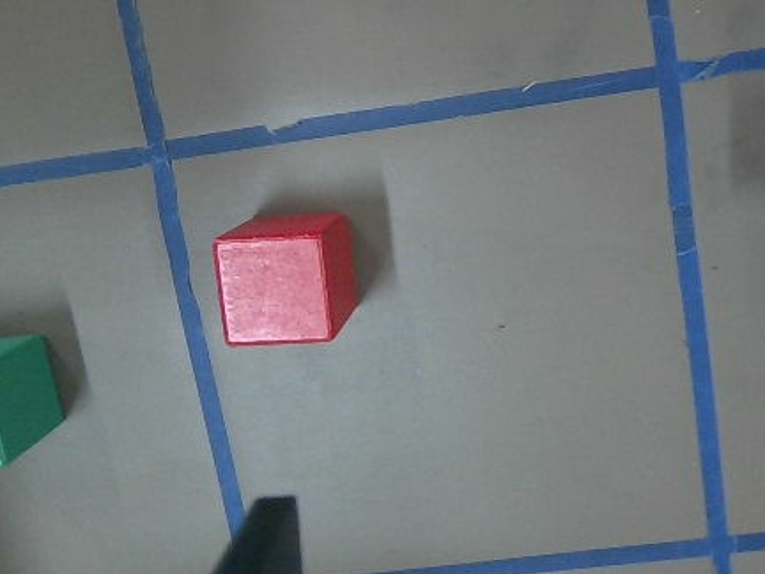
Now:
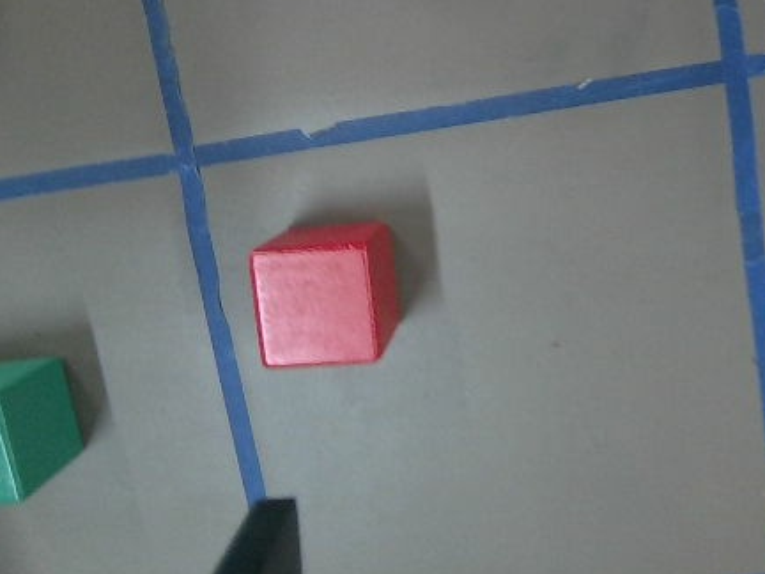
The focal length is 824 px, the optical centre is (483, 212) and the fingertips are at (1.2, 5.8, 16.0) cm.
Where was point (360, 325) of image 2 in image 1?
[315, 307]
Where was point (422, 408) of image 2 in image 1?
[377, 384]
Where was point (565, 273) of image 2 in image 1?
[511, 261]
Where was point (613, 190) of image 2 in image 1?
[556, 185]
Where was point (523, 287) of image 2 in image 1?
[472, 274]
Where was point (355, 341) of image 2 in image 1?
[311, 321]
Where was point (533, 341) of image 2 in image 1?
[481, 323]
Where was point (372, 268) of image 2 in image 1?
[327, 255]
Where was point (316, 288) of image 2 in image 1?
[275, 272]
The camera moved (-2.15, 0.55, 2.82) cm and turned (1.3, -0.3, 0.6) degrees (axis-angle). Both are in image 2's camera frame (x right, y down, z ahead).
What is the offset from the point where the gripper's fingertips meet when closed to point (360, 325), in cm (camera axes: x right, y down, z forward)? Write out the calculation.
Same point in image 1: (315, 307)
Lens distortion: small
Without the rotation = (315, 307) rotated by (-1.3, 0.3, -0.6) degrees = (320, 328)
Disparity in x = 320 - 360 = -40 px
Pixels from centre = 320 - 483 = -163 px
Depth = (focal length * move right - pixels from centre * move ahead) / disparity = (824 * (-2.15) - (-163) * 2.82) / (-40) = (-1771.6 - (-459.66)) / (-40) = -1311.94 / (-40) = 32.8 cm
Right of the camera = (x - centre x) * depth / focal length = (360 - 483) * 32.8 / 824 = -4.9 cm
Down from the camera = (y - centre y) * depth / focal length = (325 - 212) * 32.8 / 824 = 4.5 cm
From the fingertips = (right, down, depth) - fingertips = (-4.9, 4.5, 32.8) - (1.2, 5.8, 16.0) = (-6.1, -1.3, 16.8) cm
Between the fingers? no
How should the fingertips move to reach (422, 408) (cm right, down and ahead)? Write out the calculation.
Same point in image 1: (377, 384)
Lens distortion: small
Without the rotation = (377, 384) rotated by (-1.3, 0.3, -0.6) degrees = (383, 405)
Disparity in x = 383 - 422 = -39 px
Pixels from centre = 383 - 483 = -100 px
Depth = (focal length * move right - pixels from centre * move ahead) / disparity = (824 * (-2.15) - (-100) * 2.82) / (-39) = (-1771.6 - (-282)) / (-39) = -1489.6 / (-39) = 38.2 cm
Right of the camera = (x - centre x) * depth / focal length = (422 - 483) * 38.2 / 824 = -2.8 cm
Down from the camera = (y - centre y) * depth / focal length = (408 - 212) * 38.2 / 824 = 9.1 cm
From the fingertips = (right, down, depth) - fingertips = (-2.8, 9.1, 38.2) - (1.2, 5.8, 16.0) = (-4.0, 3.3, 22.2) cm
Between the fingers? no
